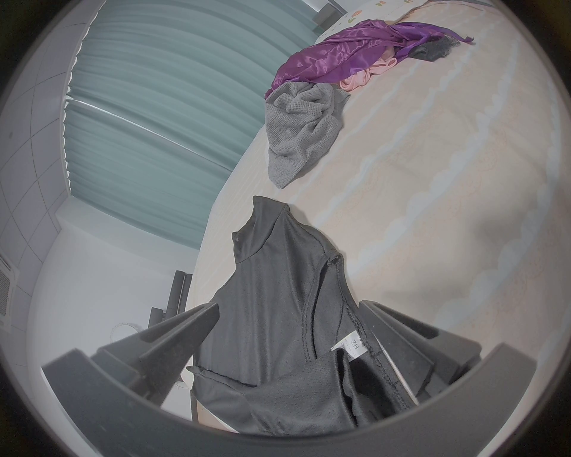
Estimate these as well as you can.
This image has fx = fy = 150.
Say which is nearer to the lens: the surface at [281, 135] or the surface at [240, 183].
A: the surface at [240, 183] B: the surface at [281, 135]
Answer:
B
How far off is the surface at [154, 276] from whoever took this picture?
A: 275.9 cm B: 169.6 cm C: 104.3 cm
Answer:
B
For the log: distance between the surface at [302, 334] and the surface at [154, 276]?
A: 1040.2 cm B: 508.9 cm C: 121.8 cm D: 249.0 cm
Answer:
D
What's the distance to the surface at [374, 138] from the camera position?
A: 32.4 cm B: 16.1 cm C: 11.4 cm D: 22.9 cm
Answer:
B
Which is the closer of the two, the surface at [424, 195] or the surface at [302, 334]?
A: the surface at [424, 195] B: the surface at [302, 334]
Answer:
A
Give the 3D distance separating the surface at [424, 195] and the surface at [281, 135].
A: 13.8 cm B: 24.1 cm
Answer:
B
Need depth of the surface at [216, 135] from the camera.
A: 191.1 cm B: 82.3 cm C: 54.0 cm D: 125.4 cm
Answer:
D
